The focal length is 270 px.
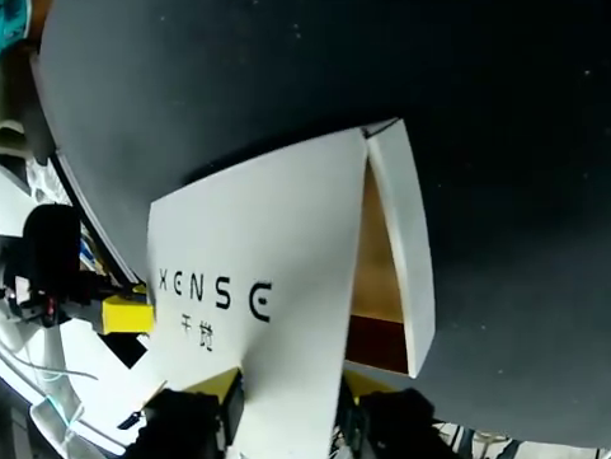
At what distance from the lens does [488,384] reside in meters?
0.152

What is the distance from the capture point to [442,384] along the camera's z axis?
185 millimetres

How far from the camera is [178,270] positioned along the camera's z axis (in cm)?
15.6

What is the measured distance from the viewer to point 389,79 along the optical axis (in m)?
0.097

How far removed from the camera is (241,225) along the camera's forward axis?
0.117 m

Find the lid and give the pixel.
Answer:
(255, 286)

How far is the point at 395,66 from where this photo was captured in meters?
0.092

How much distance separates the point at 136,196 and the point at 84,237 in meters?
1.167

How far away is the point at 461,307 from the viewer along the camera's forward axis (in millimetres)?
137

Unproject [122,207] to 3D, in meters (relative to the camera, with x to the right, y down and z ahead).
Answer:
(-0.302, -0.047, 0.369)

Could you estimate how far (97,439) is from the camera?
6.269ft

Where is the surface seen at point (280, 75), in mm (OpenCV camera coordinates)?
(-11, -81, 122)

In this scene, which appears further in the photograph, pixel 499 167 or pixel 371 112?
pixel 371 112

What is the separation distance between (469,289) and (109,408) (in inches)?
155.72

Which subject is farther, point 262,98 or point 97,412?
point 97,412

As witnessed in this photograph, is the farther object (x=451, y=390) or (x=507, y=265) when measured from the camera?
(x=451, y=390)

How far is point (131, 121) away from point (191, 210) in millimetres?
161
